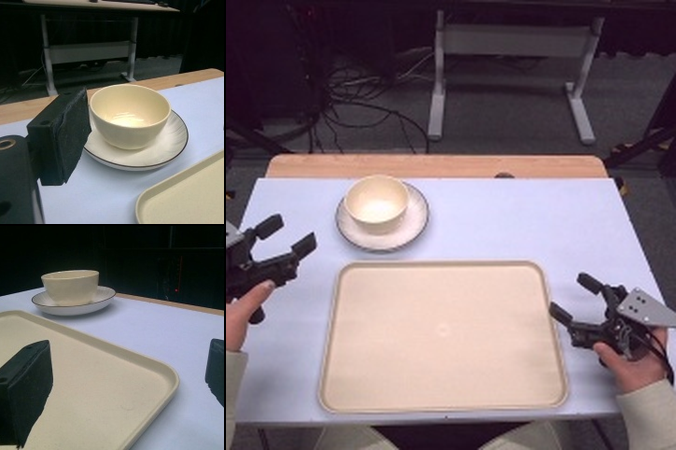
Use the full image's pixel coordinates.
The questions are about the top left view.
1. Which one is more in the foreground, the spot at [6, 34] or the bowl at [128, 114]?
the bowl at [128, 114]
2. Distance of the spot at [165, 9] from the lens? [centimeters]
about 121.0cm
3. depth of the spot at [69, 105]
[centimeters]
about 8.9cm
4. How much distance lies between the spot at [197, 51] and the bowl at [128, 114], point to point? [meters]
about 1.262m
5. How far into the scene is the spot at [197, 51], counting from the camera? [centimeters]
about 139.1cm
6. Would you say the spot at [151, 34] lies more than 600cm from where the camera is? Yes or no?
no
